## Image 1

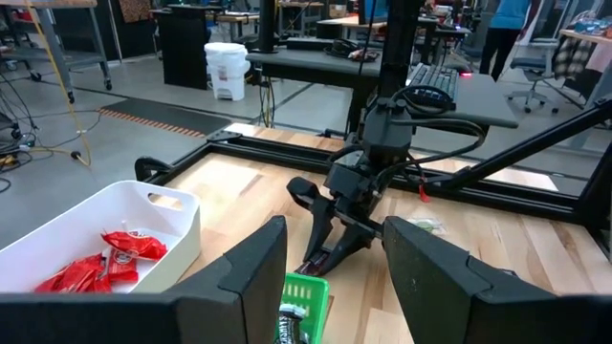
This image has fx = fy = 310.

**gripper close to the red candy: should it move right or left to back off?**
right

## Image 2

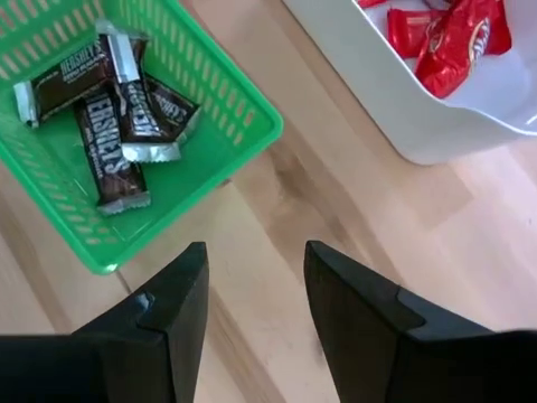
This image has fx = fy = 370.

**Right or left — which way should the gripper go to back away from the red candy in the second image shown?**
left

